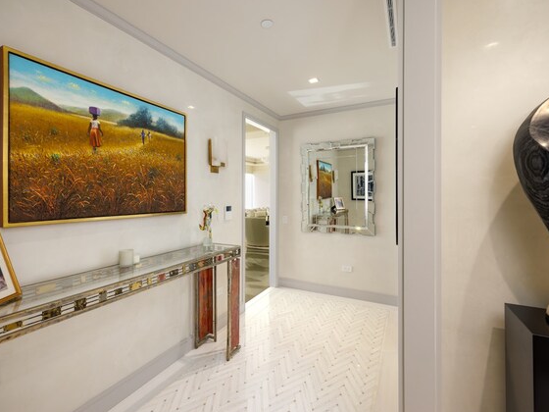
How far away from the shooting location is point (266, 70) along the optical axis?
2603mm

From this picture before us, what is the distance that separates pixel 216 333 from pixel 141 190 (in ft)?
5.14

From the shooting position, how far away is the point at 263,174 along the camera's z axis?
1083 cm

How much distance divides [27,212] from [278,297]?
305 cm

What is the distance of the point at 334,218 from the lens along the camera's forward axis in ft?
12.6

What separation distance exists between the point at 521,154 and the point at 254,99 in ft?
9.68

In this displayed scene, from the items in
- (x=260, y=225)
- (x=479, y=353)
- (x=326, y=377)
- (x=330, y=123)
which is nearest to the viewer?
(x=479, y=353)

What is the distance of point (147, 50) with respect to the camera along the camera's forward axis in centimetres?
202

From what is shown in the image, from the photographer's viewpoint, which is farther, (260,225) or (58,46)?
(260,225)

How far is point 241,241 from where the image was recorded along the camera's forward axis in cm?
326

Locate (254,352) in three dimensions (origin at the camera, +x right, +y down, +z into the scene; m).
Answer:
(-0.19, 1.34, 2.44)

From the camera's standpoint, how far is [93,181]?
161 centimetres

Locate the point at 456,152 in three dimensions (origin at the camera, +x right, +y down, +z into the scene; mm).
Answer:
(761, -225, 1172)

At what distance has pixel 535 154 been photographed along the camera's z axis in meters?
0.86

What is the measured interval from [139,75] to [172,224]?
1.18m

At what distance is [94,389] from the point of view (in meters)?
1.63

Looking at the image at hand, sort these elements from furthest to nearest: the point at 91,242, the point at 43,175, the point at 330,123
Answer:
1. the point at 330,123
2. the point at 91,242
3. the point at 43,175

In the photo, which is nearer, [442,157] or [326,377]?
[442,157]

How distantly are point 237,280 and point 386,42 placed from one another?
236 cm

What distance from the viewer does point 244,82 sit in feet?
9.49

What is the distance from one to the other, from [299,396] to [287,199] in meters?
2.68

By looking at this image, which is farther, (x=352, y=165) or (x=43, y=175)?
(x=352, y=165)

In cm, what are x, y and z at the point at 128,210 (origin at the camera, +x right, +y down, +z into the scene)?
(-103, 3, 184)
